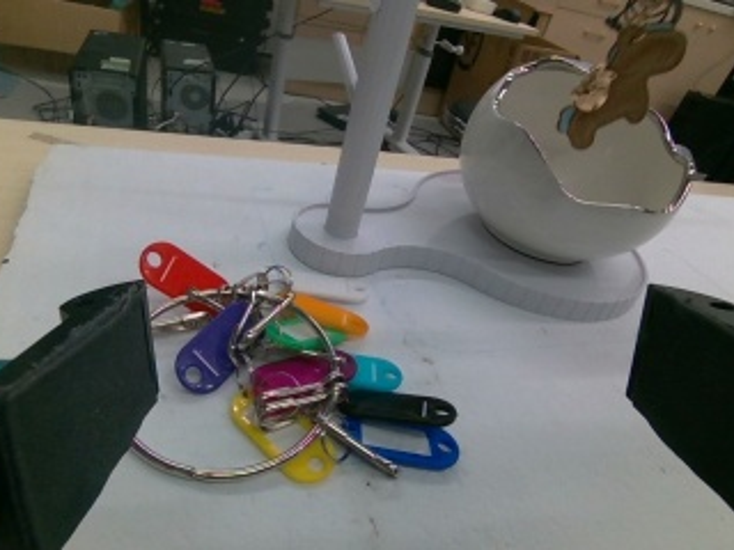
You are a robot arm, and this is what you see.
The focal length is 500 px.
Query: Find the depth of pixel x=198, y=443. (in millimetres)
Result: It's roughly 180 mm from the lens.
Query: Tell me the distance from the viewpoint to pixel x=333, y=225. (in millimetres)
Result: Roughly 287 mm from the viewpoint.
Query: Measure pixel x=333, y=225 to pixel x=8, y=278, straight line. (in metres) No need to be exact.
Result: 0.16 m or so.
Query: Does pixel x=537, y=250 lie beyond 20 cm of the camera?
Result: Yes.
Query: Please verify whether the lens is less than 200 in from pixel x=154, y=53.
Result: Yes.
